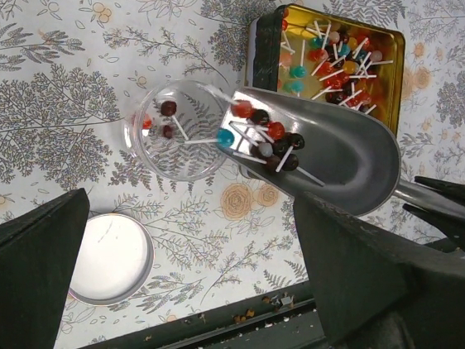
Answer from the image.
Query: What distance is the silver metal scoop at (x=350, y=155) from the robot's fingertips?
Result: Roughly 7.1 inches
